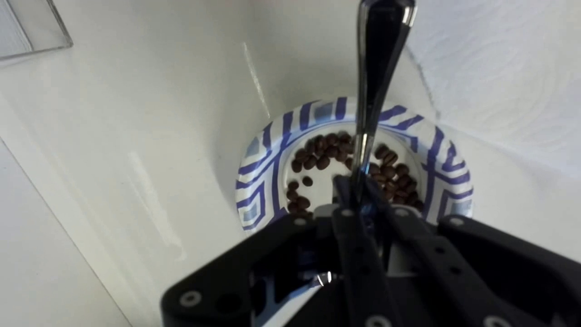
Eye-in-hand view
Check: the spoon at pixel (378, 63) nearer than 23cm to camera?

Yep.

Out of the spot at (344, 182) and the spot at (443, 57), which one is the farther away?

I'd go with the spot at (443, 57).

Pick the nearer of the spot at (146, 83) and the spot at (111, 200).

Pretty sure it's the spot at (146, 83).

Is the spot at (356, 195) nearer the camera than the spot at (526, 95), or is it the reverse?

I'd say the spot at (356, 195).

